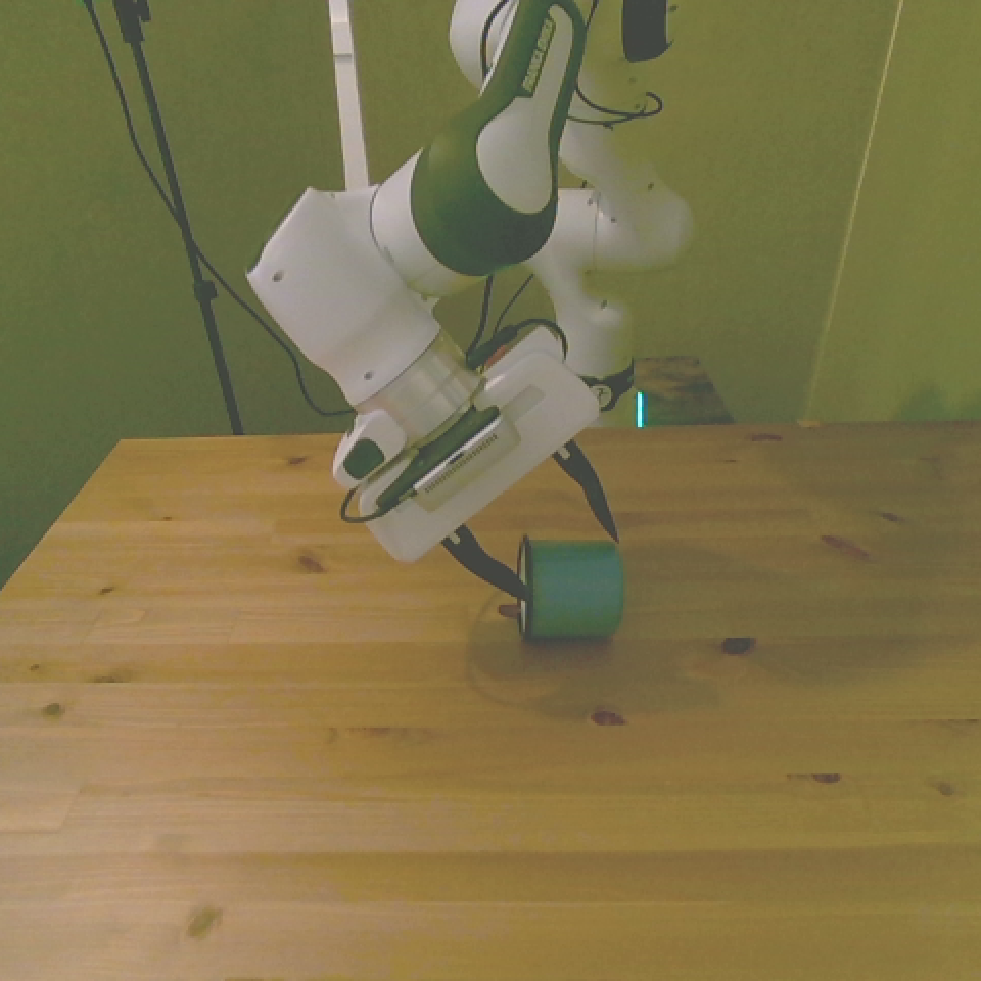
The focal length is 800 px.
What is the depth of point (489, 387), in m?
0.579
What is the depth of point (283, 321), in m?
0.543
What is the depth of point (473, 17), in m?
0.621
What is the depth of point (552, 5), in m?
0.582
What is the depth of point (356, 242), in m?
0.533
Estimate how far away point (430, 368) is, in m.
0.551
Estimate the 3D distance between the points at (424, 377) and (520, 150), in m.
0.157
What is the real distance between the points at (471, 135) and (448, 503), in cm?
25.8
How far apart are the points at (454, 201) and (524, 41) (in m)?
0.146
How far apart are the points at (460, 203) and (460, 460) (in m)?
0.187
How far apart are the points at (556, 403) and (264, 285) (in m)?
0.219
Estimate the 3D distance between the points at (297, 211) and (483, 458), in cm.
21.4
